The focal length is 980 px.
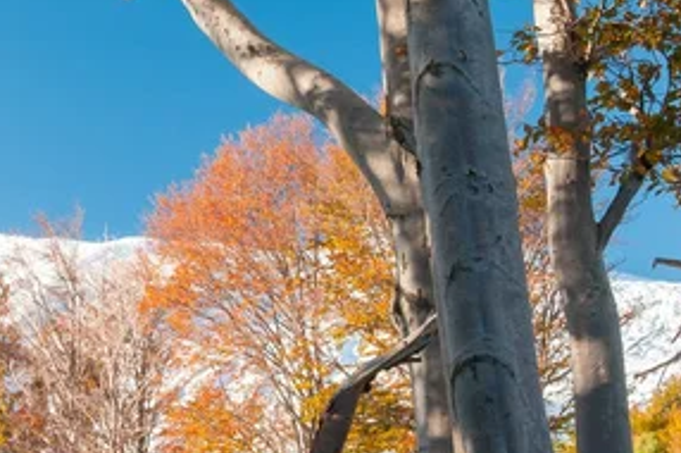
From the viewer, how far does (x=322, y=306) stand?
1607 centimetres

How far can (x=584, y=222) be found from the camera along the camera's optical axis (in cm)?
535

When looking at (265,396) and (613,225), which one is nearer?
(613,225)

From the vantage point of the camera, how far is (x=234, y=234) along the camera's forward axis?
16.9 metres

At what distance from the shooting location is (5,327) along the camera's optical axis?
1615 centimetres

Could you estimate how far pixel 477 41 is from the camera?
118 inches

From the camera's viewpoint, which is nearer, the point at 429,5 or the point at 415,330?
the point at 429,5

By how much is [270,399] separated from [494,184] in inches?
544

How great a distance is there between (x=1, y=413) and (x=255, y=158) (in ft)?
20.6

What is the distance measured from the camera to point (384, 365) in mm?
3526

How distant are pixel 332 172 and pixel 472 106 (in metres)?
14.1

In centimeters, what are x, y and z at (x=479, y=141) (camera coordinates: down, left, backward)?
(-25, -40, -289)

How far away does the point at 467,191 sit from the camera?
9.24ft

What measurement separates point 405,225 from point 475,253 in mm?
1112

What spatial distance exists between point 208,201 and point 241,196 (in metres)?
0.64

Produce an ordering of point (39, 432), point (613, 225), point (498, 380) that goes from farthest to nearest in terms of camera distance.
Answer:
1. point (39, 432)
2. point (613, 225)
3. point (498, 380)

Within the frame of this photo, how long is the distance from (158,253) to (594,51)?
42.6 ft

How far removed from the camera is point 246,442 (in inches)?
621

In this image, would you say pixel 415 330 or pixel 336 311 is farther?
pixel 336 311

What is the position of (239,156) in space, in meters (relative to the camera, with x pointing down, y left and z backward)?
(-1.29, 1.87, -17.96)

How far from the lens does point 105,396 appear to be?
13903 mm

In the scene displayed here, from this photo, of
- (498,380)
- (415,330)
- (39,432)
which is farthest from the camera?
(39,432)

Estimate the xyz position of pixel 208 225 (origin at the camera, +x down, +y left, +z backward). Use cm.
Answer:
(-2, 231, -1704)
